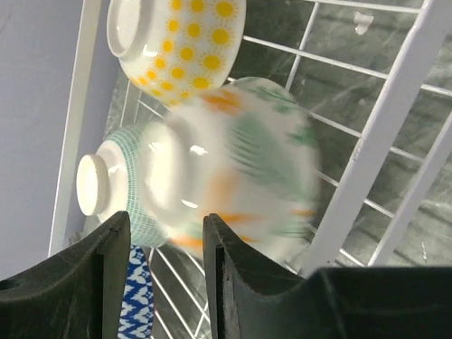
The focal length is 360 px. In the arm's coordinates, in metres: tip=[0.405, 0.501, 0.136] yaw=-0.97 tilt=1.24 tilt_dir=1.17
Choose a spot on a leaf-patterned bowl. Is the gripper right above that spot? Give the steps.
Leaf-patterned bowl: at (234, 152)
Spot straight below the gripper: (245, 213)
Offset right in the image: about 0.000 m
Offset up in the image: about 0.029 m
Image right, in the arm's axes = (cos(yaw), sin(yaw)) = (cos(-0.97), sin(-0.97)) = (0.565, -0.825)
Image up, in the arm's axes = (-sin(yaw), cos(yaw)) = (0.825, 0.565)
Move = offset right * image right + offset up * image up = 0.000 * (0.565, -0.825) + 0.029 * (0.825, 0.565) = (0.024, 0.016) m
Target = tip + move = (0.405, 0.501) + (0.024, 0.016) = (0.429, 0.517) m
Distance to move = sqrt(0.024^2 + 0.016^2) = 0.029 m
Lined up (within 0.02 m)? 0.029 >= 0.02, so no
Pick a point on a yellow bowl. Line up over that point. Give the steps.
Yellow bowl: at (176, 15)
Spot straight below the gripper: (245, 213)
Offset right in the image: about -0.050 m
Offset up in the image: about 0.117 m
Image right, in the arm's axes = (cos(yaw), sin(yaw)) = (cos(-0.97), sin(-0.97)) = (0.565, -0.825)
Image up, in the arm's axes = (-sin(yaw), cos(yaw)) = (0.825, 0.565)
Move = offset right * image right + offset up * image up = -0.050 * (0.565, -0.825) + 0.117 * (0.825, 0.565) = (0.068, 0.107) m
Target = tip + move = (0.405, 0.501) + (0.068, 0.107) = (0.473, 0.608) m
Distance to move = sqrt(0.068^2 + 0.107^2) = 0.127 m
Lined up already (within 0.02 m)? 0.127 >= 0.02, so no
